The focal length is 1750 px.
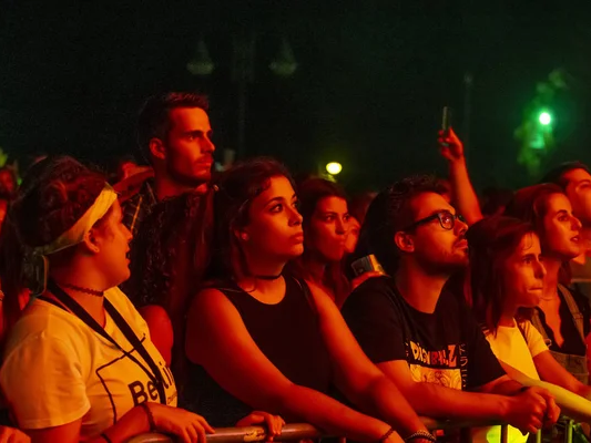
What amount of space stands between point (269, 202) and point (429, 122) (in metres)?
34.7

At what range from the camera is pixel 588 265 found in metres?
11.6

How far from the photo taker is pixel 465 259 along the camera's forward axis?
25.5 ft

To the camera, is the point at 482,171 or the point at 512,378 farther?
the point at 482,171

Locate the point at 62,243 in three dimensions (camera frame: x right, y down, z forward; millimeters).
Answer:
(-756, 70, 5660)

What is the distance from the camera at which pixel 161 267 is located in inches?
275

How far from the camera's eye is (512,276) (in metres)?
8.40

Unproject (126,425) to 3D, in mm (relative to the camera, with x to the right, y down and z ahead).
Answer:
(-521, 633, 5393)

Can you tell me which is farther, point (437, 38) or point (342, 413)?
point (437, 38)

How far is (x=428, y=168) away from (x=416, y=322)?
1375 inches

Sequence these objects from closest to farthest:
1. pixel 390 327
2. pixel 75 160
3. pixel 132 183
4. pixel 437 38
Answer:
pixel 75 160 < pixel 390 327 < pixel 132 183 < pixel 437 38

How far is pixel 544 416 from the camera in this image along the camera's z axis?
723 cm

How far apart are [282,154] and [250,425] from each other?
32422 mm

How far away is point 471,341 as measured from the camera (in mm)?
7722

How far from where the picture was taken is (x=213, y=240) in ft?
23.1

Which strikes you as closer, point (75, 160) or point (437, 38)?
point (75, 160)

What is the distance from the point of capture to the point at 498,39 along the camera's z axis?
33955 mm

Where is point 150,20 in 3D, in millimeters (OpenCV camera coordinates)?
(-2955, -4094, 35486)

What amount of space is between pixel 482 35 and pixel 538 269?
26260mm

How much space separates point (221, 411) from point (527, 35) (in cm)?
2717

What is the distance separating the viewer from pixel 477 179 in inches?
1472

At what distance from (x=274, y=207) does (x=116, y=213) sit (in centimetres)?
119

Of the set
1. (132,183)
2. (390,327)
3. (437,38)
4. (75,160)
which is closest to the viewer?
(75,160)
